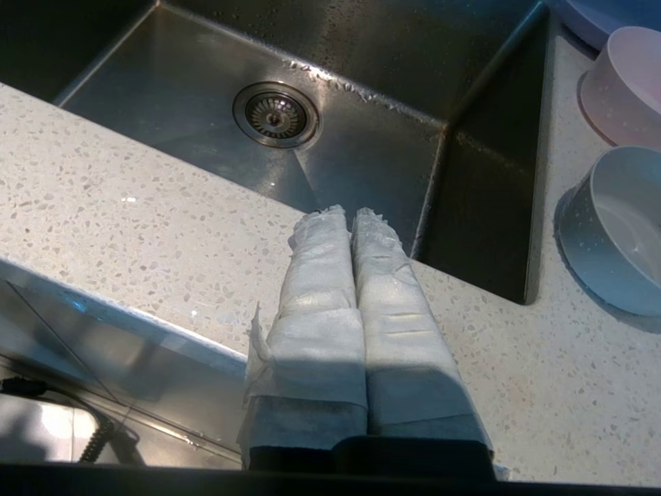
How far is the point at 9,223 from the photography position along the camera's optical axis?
0.741 feet

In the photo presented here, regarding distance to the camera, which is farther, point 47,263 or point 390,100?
point 390,100

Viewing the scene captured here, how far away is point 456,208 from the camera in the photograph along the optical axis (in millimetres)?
525

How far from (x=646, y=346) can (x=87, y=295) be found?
0.34 metres

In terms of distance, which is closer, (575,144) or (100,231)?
(100,231)

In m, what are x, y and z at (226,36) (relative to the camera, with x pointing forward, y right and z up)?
(0.662, -0.159, 0.321)

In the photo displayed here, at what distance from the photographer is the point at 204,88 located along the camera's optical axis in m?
0.61

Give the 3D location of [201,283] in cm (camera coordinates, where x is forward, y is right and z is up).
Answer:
(23.8, -7.1, -1.9)

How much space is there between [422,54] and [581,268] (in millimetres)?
420

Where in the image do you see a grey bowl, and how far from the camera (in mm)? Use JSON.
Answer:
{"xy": [653, 235], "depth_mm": 351}

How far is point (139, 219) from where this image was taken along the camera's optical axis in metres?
0.25

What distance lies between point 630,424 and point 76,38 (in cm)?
66.4

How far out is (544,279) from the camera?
0.30 metres

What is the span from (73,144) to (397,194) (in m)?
0.43

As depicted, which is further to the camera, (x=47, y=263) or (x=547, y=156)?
(x=547, y=156)

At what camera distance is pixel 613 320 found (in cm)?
30.4

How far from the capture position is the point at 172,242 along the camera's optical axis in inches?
9.65

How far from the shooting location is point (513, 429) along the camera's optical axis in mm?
246
